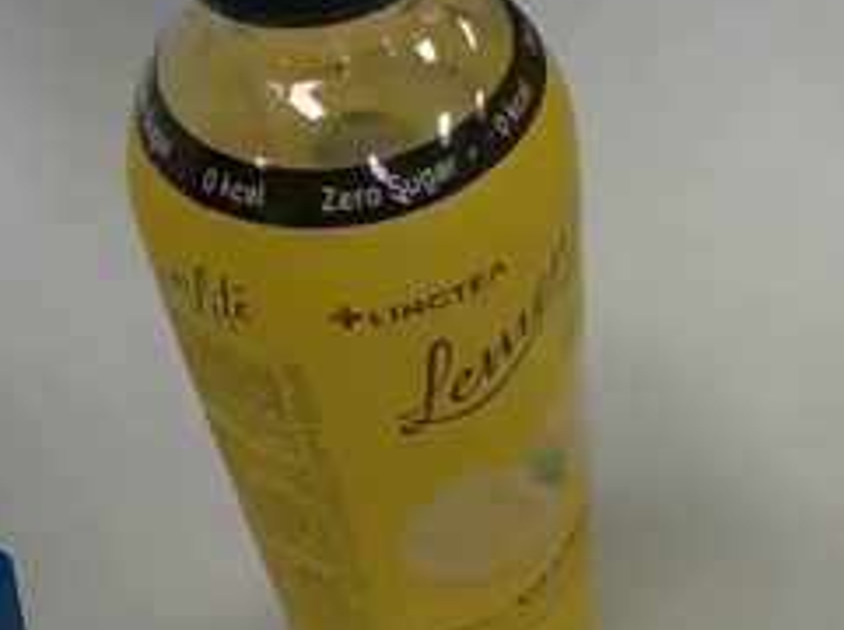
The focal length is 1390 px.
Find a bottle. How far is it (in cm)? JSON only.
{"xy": [355, 204], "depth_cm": 16.8}
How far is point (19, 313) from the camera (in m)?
0.371
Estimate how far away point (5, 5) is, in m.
0.465
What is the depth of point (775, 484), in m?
0.326
